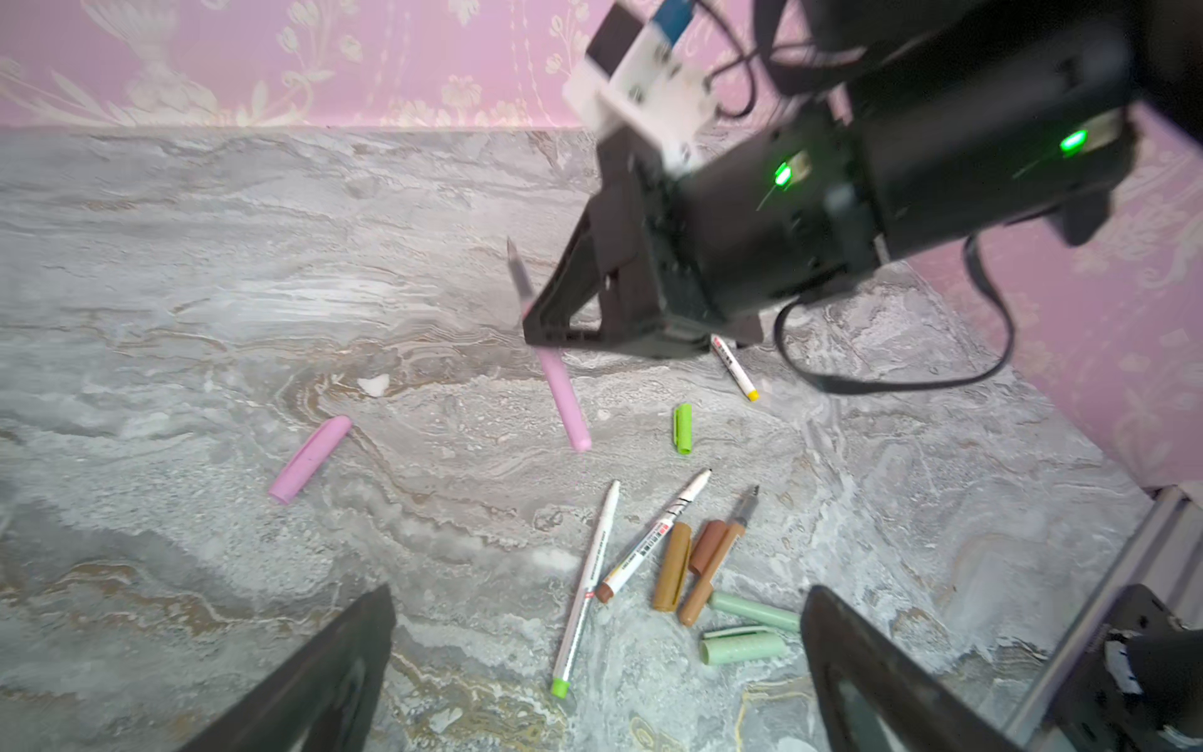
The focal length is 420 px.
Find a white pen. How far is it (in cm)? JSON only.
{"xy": [661, 526], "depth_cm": 30.4}
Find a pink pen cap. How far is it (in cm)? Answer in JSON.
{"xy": [311, 455], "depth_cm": 26.8}
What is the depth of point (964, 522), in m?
0.389
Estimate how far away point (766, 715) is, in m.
0.264
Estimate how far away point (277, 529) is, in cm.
25.2
